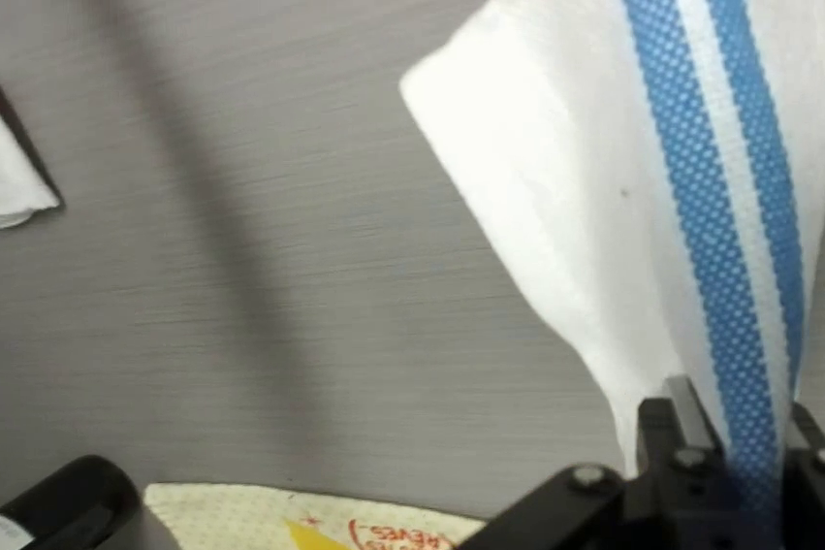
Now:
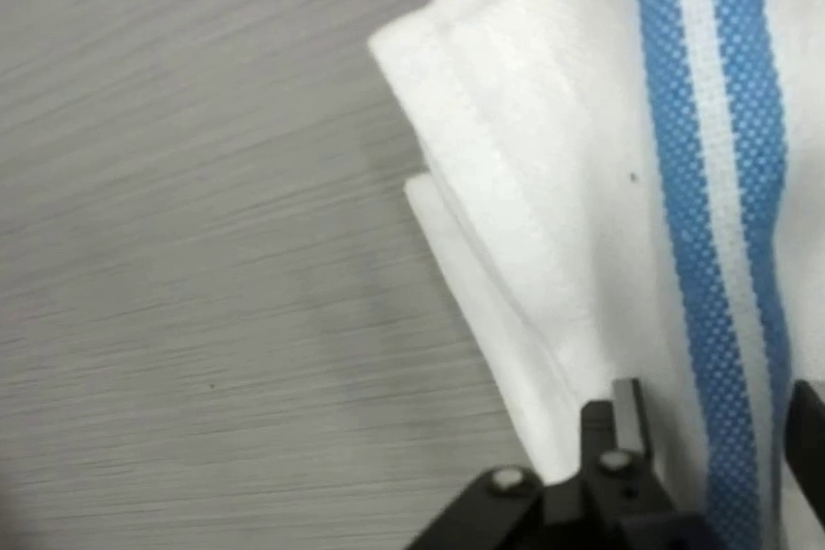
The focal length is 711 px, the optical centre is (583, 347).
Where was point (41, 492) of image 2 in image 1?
[297, 253]
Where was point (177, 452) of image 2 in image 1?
[418, 218]
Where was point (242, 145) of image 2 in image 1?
out of view
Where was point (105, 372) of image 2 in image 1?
[374, 154]
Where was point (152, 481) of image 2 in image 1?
[393, 242]
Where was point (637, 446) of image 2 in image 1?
on the gripper
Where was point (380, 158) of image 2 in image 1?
out of view
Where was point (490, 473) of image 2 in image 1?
on the gripper
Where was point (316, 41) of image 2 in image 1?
out of view
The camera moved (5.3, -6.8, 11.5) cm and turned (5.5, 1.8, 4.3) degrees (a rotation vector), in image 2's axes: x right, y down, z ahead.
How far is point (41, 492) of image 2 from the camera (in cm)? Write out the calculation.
Match in image 1: (297, 253)
Lens distortion: small
With the camera's turn undone = (297, 253) rotated by (-5.5, -1.8, -4.3) degrees = (269, 344)
Shift in x = 269 - 41 = 228 px
Pixels from centre = 269 - 583 = -314 px
Depth = (focal length * move right - pixels from centre * move ahead) / shift = (711 * 5.3 - (-314) * 11.5) / 228 = (3768.3 - (-3611)) / 228 = 7379.3 / 228 = 32.4 cm
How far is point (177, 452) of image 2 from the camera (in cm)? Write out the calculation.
Match in image 1: (418, 218)
Lens distortion: small
With the camera's turn undone = (418, 218) rotated by (-5.5, -1.8, -4.3) degrees = (390, 300)
Shift in x = 390 - 177 = 213 px
Pixels from centre = 390 - 583 = -193 px
Depth = (focal length * move right - pixels from centre * move ahead) / shift = (711 * 5.3 - (-193) * 11.5) / 213 = (3768.3 - (-2219.5)) / 213 = 5987.8 / 213 = 28.1 cm
